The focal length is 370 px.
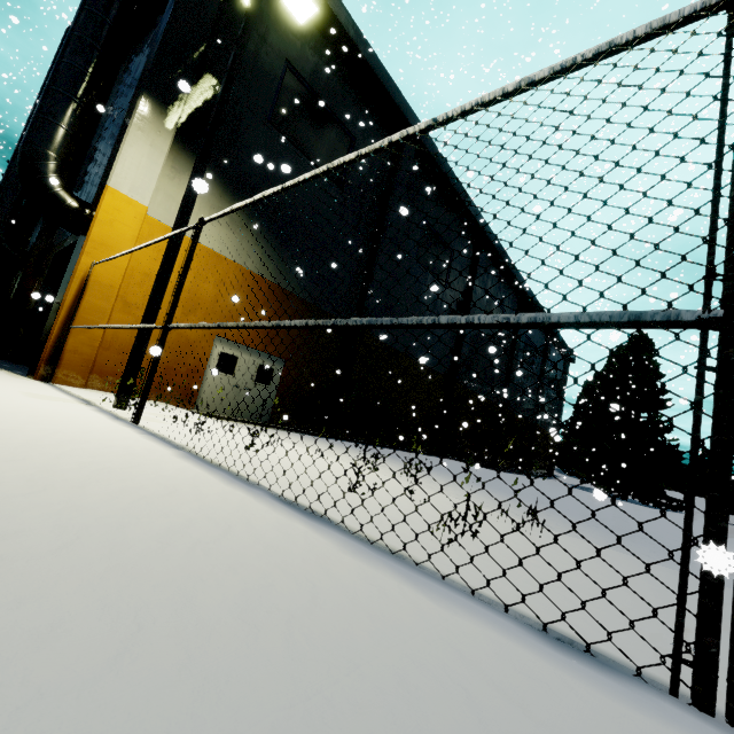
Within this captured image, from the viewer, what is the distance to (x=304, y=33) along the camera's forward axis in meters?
13.7

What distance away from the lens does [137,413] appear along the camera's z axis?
16.0ft

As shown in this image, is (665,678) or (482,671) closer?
(482,671)

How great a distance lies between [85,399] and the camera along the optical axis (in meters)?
6.52

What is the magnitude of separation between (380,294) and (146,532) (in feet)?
54.0

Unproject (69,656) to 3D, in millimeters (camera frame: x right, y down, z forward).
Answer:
(-678, 660, 836)

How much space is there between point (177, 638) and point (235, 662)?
0.19 metres

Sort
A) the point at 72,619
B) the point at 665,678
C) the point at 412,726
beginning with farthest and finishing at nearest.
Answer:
the point at 665,678 → the point at 72,619 → the point at 412,726

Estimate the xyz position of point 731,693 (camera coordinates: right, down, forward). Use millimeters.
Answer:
(1156, 1036, 1165)

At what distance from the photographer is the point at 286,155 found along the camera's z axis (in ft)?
44.2

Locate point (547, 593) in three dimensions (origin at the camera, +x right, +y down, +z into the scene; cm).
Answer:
(97, 122, 198)

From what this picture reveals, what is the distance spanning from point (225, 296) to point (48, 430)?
31.5 feet

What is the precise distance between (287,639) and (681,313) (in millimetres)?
1871

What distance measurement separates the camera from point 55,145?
9258 mm

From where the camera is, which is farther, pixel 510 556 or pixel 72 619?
pixel 510 556

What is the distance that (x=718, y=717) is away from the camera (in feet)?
3.91

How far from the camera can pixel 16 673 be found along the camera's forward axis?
74 centimetres

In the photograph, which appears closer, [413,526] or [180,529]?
[180,529]

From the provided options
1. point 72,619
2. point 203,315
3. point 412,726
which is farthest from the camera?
point 203,315

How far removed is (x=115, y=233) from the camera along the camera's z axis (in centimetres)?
924

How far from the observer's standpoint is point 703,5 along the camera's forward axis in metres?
1.77

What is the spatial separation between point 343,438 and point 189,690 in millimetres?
15589

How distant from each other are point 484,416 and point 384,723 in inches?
1187
